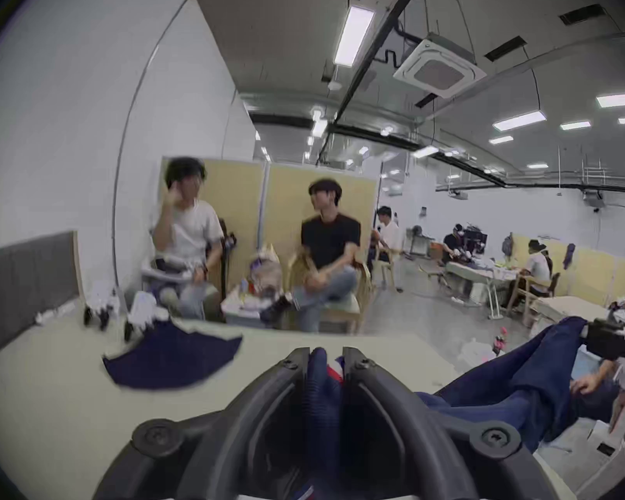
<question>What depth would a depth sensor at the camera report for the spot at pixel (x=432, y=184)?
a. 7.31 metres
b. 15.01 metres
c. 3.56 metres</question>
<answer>a. 7.31 metres</answer>
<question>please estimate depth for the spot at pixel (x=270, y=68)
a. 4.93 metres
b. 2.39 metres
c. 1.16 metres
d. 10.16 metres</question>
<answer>a. 4.93 metres</answer>
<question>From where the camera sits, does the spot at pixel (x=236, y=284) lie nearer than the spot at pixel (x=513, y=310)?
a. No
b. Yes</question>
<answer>b. Yes</answer>
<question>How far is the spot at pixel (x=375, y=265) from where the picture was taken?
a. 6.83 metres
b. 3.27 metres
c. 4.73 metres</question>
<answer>b. 3.27 metres</answer>
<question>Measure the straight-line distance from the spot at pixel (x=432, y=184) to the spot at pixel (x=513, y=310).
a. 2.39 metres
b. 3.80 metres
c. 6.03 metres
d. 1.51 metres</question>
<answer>c. 6.03 metres</answer>
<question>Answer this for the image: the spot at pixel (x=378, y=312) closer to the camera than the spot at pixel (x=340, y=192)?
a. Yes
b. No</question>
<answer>b. No</answer>
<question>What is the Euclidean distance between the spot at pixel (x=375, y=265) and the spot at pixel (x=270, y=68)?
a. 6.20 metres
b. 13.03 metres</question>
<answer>a. 6.20 metres</answer>
